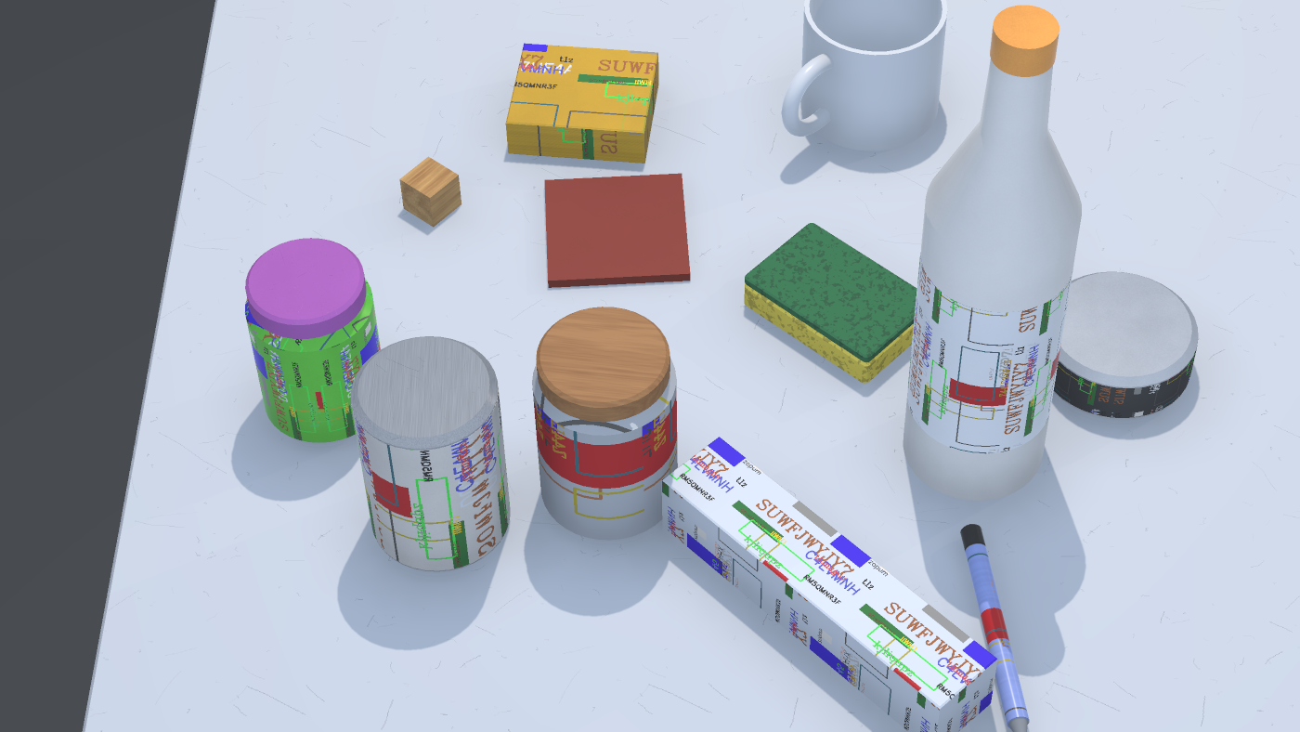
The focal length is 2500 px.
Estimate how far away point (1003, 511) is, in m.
1.329
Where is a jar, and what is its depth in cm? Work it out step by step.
Position in the image: (310, 335)
Endpoints: (296, 240), (336, 440)
Size in pixels = √((336 - 296)² + (440 - 240)²) = 204 px
Real size ≈ 11.3 cm
Distance from the camera = focal length × real size / size in pixels = 2500 × 11.3 / 204 = 138.5 cm
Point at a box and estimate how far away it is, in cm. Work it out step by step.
Position in the image: (583, 103)
Endpoints: (511, 98), (654, 108)
Size in pixels = √((654 - 511)² + (108 - 98)²) = 143 px
Real size ≈ 8.7 cm
Distance from the camera = focal length × real size / size in pixels = 2500 × 8.7 / 143 = 152.1 cm
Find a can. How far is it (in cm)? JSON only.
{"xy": [1124, 346], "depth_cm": 135.7}
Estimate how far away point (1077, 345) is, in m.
1.358
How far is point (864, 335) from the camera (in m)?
1.379
